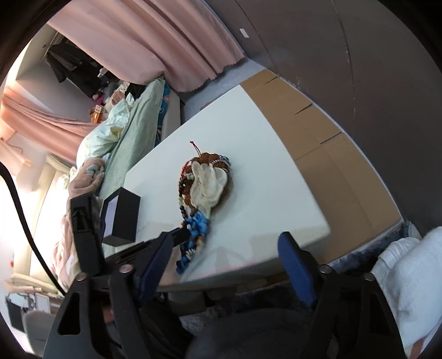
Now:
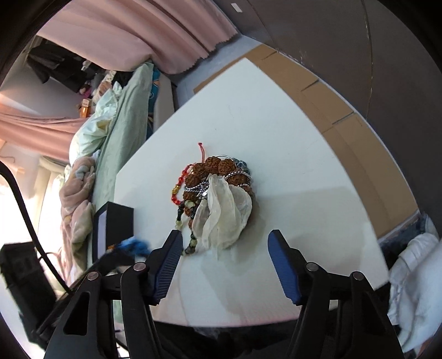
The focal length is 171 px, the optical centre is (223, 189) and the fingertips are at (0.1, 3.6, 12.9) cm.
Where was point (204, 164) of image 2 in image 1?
[199, 157]
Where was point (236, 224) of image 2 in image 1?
[215, 190]
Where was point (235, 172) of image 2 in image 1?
[218, 160]
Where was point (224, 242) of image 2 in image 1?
[208, 204]
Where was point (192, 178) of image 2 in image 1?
[189, 167]
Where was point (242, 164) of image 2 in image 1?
[225, 159]
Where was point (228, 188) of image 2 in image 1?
[212, 169]
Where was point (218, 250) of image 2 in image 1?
[205, 211]
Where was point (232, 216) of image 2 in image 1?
[213, 186]
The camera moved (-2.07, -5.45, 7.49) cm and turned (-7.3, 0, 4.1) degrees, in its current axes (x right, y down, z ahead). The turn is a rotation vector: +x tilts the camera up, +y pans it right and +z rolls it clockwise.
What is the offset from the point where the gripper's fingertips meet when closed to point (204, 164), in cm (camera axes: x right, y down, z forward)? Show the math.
In image 1: (199, 157)
Lens distortion: small
Corrected for the turn = (199, 157) rotated by (7.3, 0, -4.1) degrees = (195, 136)
Parallax in y = 136 - 164 = -28 px
Pixels from centre = 136 - 189 = -53 px
Depth = (focal length × move down - pixels from centre × move ahead) / parallax = (171 × (-5.45) - (-53) × 7.49) / (-28) = (-931.95 - (-396.97)) / (-28) = -534.98 / (-28) = 19.1 cm
Right of the camera = (x - centre x) × depth / focal length = (204 - 223) × 19.1 / 171 = -2.1 cm
Down from the camera = (y - centre y) × depth / focal length = (164 - 189) × 19.1 / 171 = -2.8 cm
From the fingertips = (right, down, depth) - fingertips = (-2.1, -2.8, 19.1) - (0.1, 3.6, 12.9) = (-2.2, -6.4, 6.2) cm
Between the fingers? no
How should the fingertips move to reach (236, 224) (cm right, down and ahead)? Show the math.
In image 1: (215, 190)
Lens distortion: small
Corrected for the turn = (215, 190) rotated by (7.3, 0, -4.1) degrees = (214, 169)
Parallax in y = 169 - 224 = -55 px
Pixels from centre = 169 - 189 = -20 px
Depth = (focal length × move down - pixels from centre × move ahead) / parallax = (171 × (-5.45) - (-20) × 7.49) / (-55) = (-931.95 - (-149.8)) / (-55) = -782.15 / (-55) = 14.2 cm
Right of the camera = (x - centre x) × depth / focal length = (236 - 223) × 14.2 / 171 = 1.1 cm
Down from the camera = (y - centre y) × depth / focal length = (224 - 189) × 14.2 / 171 = 2.9 cm
From the fingertips = (right, down, depth) - fingertips = (1.1, 2.9, 14.2) - (0.1, 3.6, 12.9) = (1.0, -0.7, 1.3) cm
Between the fingers? maybe
